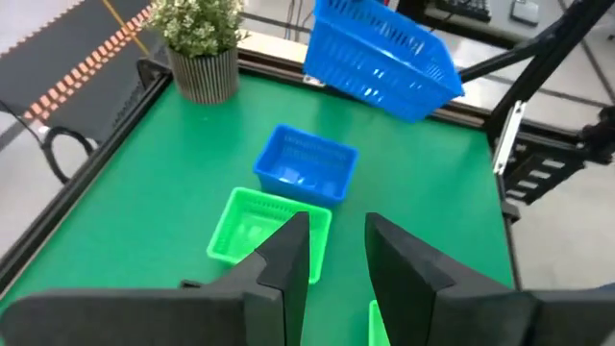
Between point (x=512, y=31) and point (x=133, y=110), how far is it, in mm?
1018
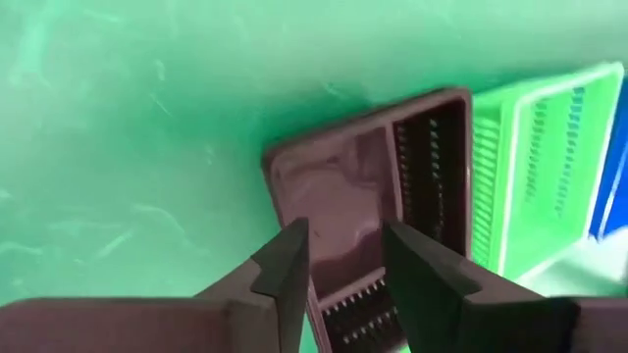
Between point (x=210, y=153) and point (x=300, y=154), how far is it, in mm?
51
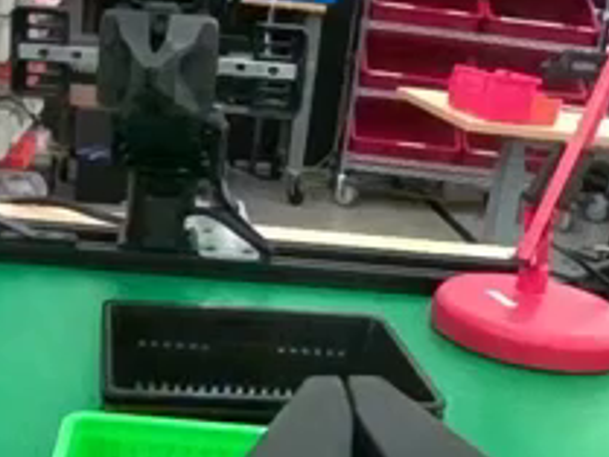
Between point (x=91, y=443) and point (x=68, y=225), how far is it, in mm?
444
